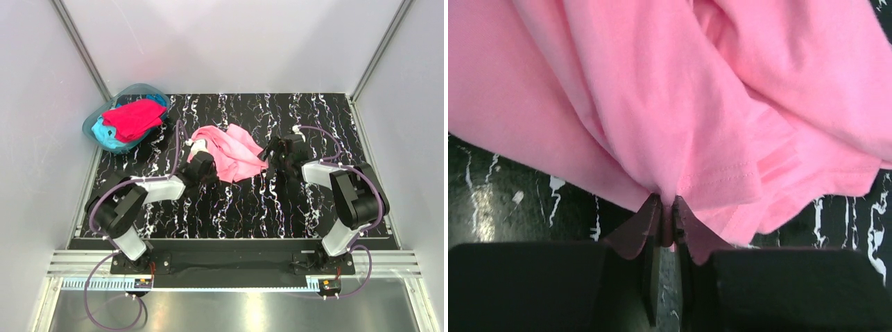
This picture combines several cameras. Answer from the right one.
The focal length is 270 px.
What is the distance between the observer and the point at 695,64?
131mm

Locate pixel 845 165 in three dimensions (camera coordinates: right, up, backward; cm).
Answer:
(13.0, 0.3, -19.9)

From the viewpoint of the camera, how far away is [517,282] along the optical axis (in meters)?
0.03

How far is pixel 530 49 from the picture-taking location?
13.1cm

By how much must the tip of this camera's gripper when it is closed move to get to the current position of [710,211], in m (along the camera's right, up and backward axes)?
(0.025, -0.006, -0.013)

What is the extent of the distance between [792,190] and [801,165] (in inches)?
0.96

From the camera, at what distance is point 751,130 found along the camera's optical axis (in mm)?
147

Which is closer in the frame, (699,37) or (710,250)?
(710,250)

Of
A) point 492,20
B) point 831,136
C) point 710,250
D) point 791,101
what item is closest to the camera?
point 710,250

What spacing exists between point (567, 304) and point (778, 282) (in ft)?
0.08

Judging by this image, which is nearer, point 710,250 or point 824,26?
point 710,250

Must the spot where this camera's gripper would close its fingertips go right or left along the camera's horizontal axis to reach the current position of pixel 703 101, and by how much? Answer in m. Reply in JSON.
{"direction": "right", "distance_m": 0.018}

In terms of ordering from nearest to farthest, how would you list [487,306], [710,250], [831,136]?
[487,306]
[710,250]
[831,136]

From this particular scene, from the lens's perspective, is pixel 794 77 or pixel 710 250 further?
pixel 794 77

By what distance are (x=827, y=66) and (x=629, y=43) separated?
0.10 m

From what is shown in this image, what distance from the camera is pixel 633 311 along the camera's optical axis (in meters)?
0.07

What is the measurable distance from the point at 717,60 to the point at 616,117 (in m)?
0.06

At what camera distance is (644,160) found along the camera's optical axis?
131mm

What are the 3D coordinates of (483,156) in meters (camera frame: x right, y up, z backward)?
(-0.099, 0.006, -0.141)

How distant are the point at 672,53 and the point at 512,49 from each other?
0.08 meters

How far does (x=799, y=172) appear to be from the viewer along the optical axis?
187mm

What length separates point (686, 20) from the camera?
0.13 metres

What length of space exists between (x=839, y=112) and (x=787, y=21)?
6.0 centimetres

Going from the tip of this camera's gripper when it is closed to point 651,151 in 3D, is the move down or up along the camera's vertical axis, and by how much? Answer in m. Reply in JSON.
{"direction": "up", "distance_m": 0.027}

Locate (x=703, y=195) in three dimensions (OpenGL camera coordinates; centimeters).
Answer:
(1.7, -1.4, -14.5)

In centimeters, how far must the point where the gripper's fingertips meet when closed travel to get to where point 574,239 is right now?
5.9

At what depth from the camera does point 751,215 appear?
178 mm
